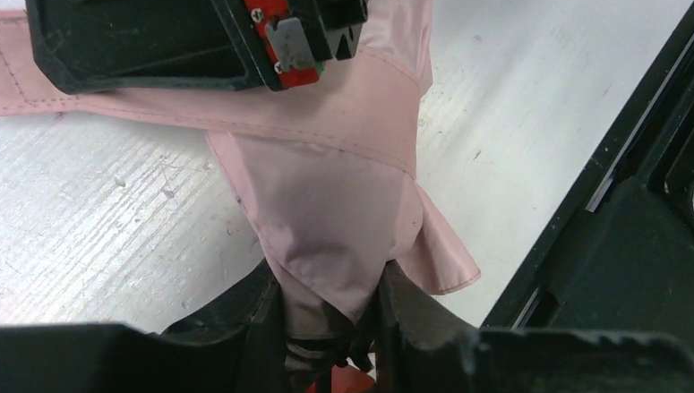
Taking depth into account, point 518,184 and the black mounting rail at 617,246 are 8.0 centimetres apart.
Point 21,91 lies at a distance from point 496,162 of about 19.2 centimetres.
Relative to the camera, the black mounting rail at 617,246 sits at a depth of 22.1 centimetres.
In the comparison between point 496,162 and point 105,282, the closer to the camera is point 105,282.
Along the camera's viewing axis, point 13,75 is 11.6 centimetres out.
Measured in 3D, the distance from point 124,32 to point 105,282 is 8.9 centimetres.
